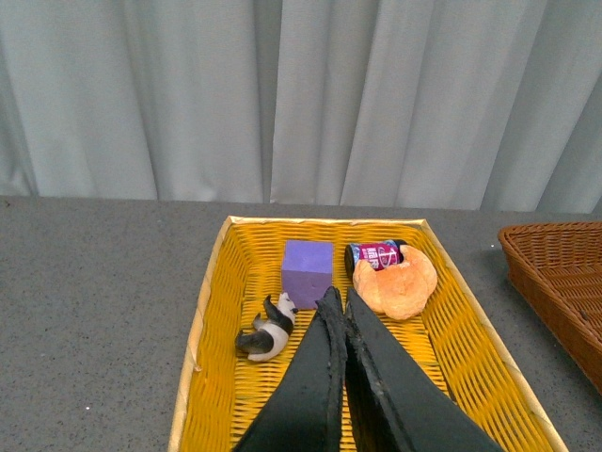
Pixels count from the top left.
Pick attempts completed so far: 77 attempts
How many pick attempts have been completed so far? A total of 77 pick attempts have been completed so far.
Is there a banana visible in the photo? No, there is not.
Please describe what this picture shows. The picture shows a dark gripper reaching over a yellow tray that holds several small objects, resting on a grey surface with a pale curtain behind it and part of a brown container at the right.
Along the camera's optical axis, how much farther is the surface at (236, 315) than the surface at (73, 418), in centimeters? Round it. 9
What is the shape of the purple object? The purple object is shaped like a rectangular block.
